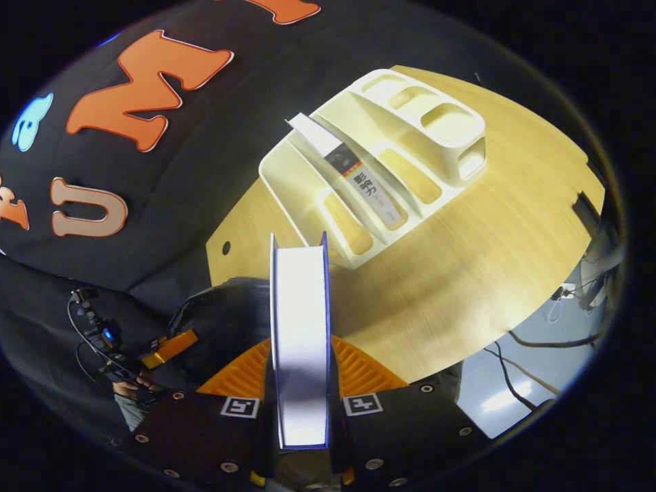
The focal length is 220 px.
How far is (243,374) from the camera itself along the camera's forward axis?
85 millimetres

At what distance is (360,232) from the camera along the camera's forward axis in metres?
0.45

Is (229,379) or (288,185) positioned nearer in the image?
(229,379)

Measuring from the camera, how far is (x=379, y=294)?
0.39 m

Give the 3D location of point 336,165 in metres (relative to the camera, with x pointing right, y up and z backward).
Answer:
(0.012, 0.097, -0.221)

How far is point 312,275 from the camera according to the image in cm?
12.2

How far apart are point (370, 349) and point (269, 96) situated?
703 millimetres

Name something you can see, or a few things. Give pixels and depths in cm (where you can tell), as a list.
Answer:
- table (471, 253): 30.9 cm
- book (301, 327): 11.1 cm
- bookshelf (388, 171)

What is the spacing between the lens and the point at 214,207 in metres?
0.68

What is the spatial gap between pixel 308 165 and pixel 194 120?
1.075ft

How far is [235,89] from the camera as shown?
0.36 meters

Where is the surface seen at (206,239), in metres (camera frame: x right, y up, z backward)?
(-0.468, 0.032, -0.759)

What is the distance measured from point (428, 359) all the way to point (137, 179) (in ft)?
2.73

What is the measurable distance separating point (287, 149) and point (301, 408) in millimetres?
423

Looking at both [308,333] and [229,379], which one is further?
[308,333]

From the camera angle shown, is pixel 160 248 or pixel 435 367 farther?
pixel 160 248

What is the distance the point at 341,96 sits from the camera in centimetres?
30.6

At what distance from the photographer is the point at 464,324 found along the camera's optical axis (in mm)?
286
